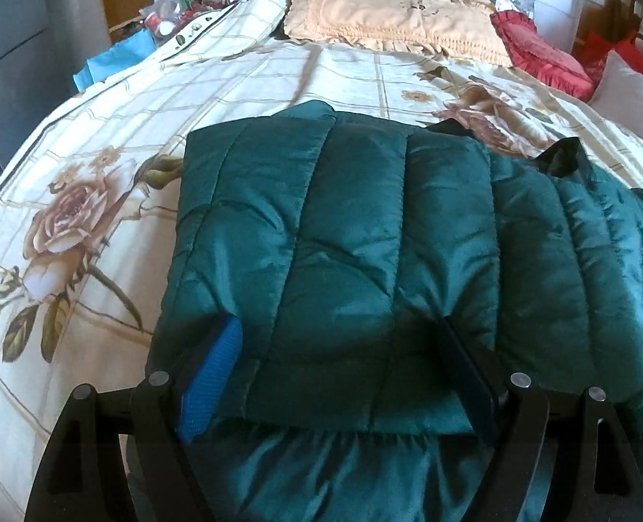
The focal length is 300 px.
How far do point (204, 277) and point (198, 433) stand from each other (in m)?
0.068

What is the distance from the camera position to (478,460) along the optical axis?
84mm

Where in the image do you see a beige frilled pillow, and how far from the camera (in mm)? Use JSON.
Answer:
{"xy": [390, 13], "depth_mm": 583}

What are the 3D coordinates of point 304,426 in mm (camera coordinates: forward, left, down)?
(98, 7, 61)

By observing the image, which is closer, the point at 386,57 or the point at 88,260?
the point at 88,260

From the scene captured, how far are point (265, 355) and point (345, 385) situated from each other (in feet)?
0.106

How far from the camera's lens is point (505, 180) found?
135mm

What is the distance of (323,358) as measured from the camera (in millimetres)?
106

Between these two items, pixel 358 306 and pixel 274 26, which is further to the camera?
pixel 274 26

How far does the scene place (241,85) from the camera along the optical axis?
0.353 metres

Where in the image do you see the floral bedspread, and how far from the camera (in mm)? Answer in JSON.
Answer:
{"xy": [102, 148], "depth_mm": 287}

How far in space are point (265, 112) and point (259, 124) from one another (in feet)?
0.511

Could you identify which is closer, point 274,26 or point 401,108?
point 401,108

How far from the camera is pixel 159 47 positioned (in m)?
0.598

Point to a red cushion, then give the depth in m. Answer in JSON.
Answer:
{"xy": [544, 47], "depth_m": 0.521}

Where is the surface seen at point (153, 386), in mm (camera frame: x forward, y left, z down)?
(68, 47, 35)

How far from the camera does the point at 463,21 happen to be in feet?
1.857

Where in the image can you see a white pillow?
(640, 100)

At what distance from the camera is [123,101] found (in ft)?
1.223

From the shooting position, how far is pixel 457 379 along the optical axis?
8.4 centimetres

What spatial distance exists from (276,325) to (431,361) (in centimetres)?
6.1
